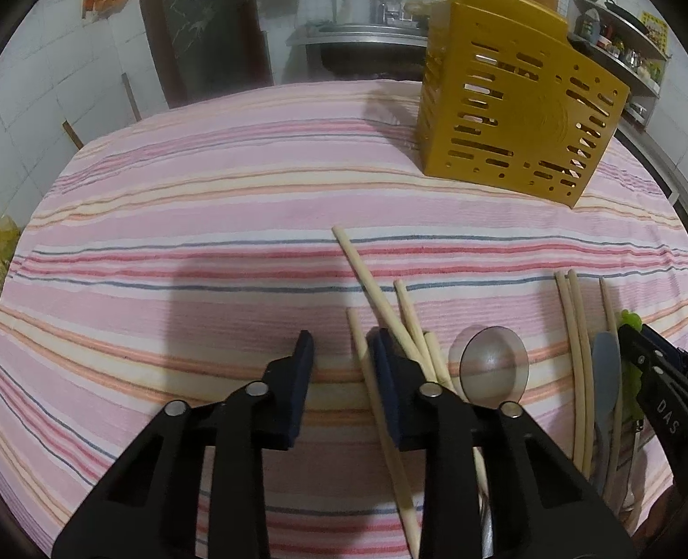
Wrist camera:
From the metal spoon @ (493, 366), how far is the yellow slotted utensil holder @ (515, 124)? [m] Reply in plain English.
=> A string stretched from the metal spoon @ (493, 366) to the yellow slotted utensil holder @ (515, 124) would measure 0.152 m.
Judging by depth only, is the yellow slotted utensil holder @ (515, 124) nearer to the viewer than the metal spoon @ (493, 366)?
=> no
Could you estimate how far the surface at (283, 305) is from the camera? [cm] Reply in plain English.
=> Along the camera's viewing axis, the surface at (283, 305) is 13.0 cm out.
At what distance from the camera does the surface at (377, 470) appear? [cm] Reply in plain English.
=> From the viewpoint of this photo, the surface at (377, 470) is 9.1 cm away.
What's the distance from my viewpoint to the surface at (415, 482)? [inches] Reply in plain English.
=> Relative to the camera, the surface at (415, 482) sits at a depth of 3.4 in.
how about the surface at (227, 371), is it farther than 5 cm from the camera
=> yes
